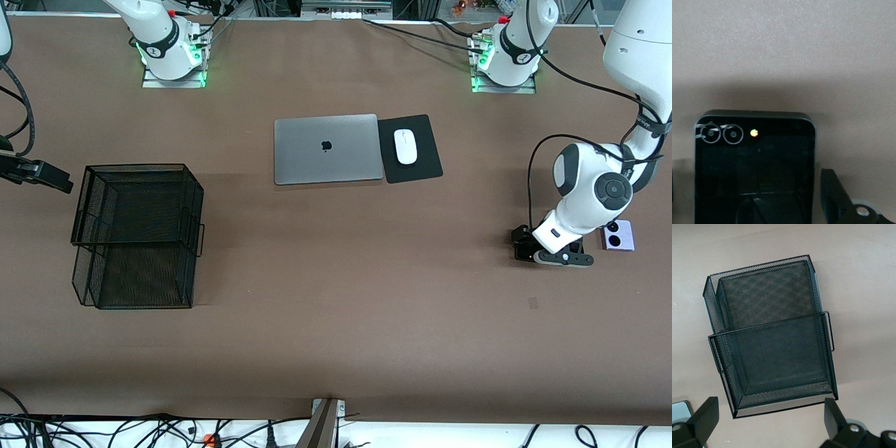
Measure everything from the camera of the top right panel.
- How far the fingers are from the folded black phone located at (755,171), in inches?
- Close to 0.9 in.
